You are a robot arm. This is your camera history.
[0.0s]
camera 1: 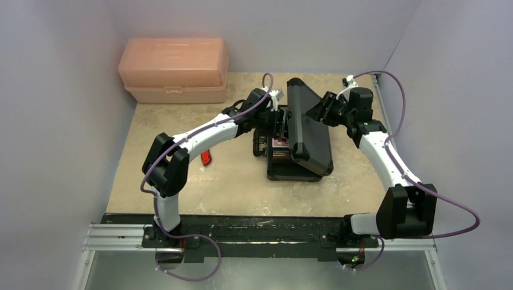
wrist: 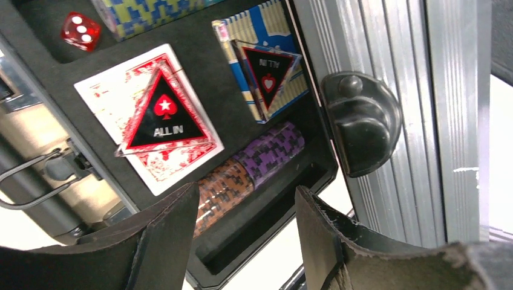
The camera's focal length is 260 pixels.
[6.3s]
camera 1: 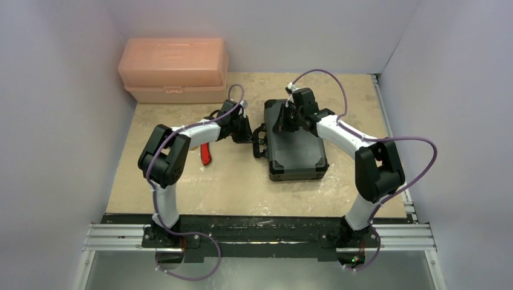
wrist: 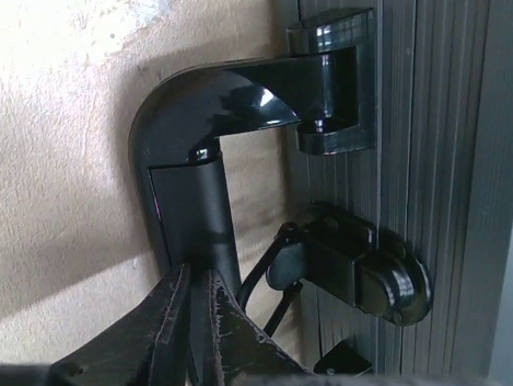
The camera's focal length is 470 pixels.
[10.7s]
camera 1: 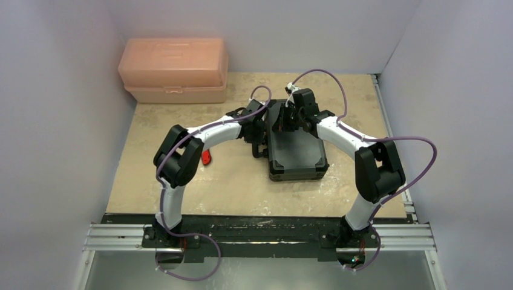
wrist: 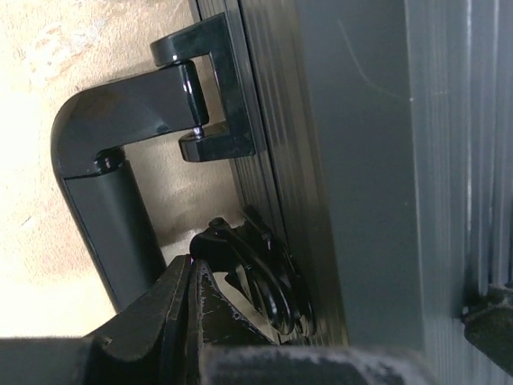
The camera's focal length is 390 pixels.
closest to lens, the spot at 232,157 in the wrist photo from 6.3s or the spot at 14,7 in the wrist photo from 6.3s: The spot at 14,7 in the wrist photo from 6.3s
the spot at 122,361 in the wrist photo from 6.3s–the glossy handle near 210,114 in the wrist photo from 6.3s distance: 73mm
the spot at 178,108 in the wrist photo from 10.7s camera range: 106mm
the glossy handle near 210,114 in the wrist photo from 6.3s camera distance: 128mm
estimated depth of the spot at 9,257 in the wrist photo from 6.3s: 132mm
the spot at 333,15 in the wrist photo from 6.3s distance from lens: 122mm
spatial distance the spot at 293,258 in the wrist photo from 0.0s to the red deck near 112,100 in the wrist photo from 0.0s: 324mm
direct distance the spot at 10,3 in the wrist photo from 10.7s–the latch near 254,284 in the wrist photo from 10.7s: 120mm
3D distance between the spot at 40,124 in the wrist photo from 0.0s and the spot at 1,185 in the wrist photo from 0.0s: 48mm
